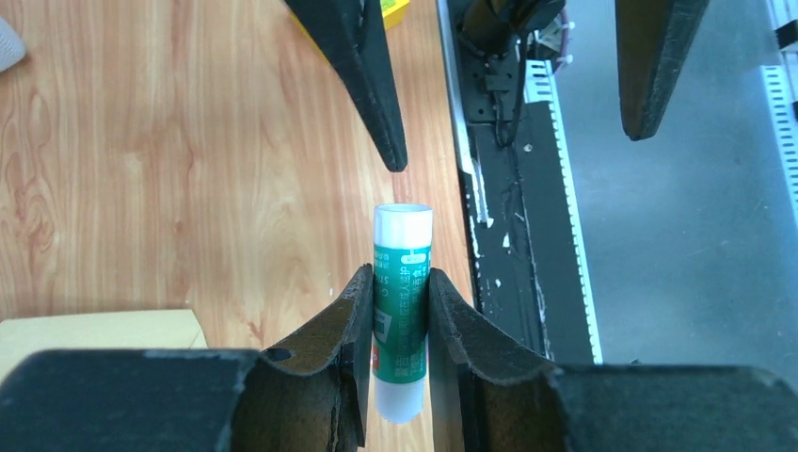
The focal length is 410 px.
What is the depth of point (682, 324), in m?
0.463
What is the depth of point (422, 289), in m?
0.133
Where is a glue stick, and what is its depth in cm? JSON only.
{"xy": [403, 220], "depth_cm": 12.7}
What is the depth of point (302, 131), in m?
0.383
